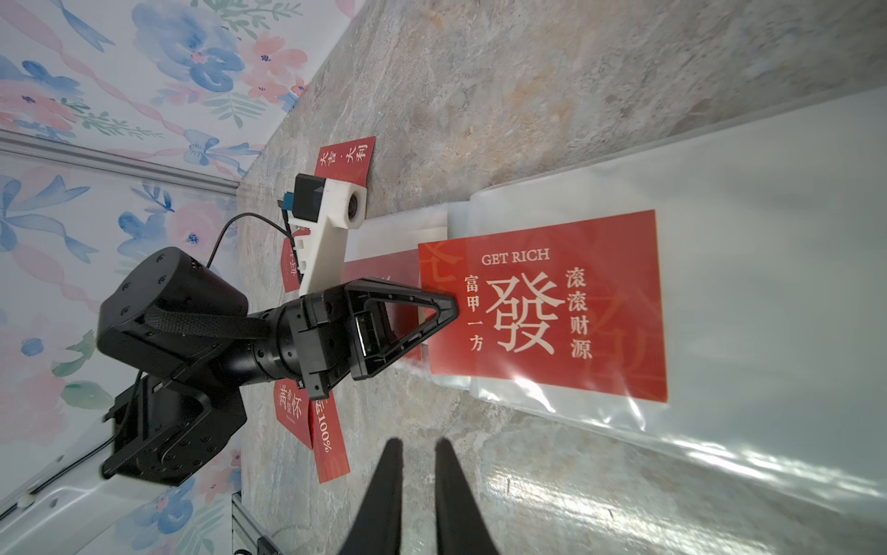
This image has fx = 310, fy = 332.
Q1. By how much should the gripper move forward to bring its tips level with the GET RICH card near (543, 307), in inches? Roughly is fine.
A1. 4

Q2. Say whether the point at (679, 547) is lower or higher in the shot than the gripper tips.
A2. lower

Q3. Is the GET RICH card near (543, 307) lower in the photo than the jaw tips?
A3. no

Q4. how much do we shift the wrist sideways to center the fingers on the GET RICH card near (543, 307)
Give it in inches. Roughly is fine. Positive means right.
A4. 3

